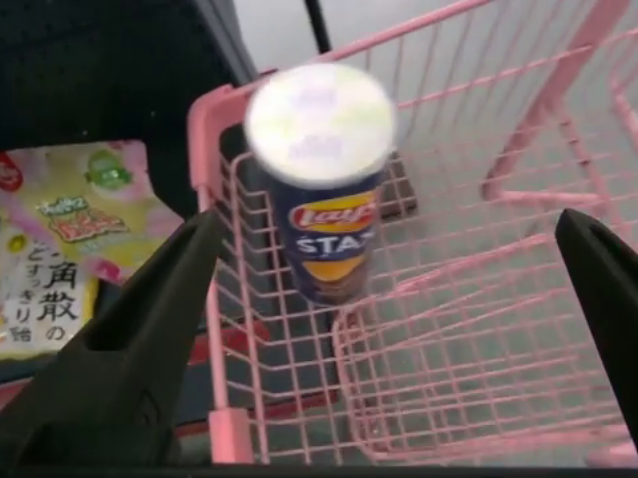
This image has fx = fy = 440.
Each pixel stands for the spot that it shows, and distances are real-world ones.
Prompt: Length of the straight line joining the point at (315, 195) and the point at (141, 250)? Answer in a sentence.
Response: The point at (315, 195) and the point at (141, 250) sit about 30.0 centimetres from each other.

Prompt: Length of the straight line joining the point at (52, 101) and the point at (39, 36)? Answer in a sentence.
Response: The point at (52, 101) and the point at (39, 36) sit about 9.0 centimetres from each other.

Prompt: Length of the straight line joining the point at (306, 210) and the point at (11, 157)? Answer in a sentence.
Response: The point at (306, 210) and the point at (11, 157) sit about 31.3 centimetres from each other.

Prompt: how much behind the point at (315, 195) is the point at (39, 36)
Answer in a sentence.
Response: Subtracting the depth of the point at (315, 195) from that of the point at (39, 36) gives 25.1 centimetres.

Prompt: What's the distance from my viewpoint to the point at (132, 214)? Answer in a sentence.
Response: The point at (132, 214) is at a depth of 39.7 centimetres.

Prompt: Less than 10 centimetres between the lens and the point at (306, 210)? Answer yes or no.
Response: no

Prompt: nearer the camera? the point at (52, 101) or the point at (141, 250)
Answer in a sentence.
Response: When the point at (52, 101) and the point at (141, 250) are compared by distance to the camera, the closer is the point at (141, 250).

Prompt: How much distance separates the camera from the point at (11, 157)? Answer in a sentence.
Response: The point at (11, 157) sits 39.2 centimetres from the camera.

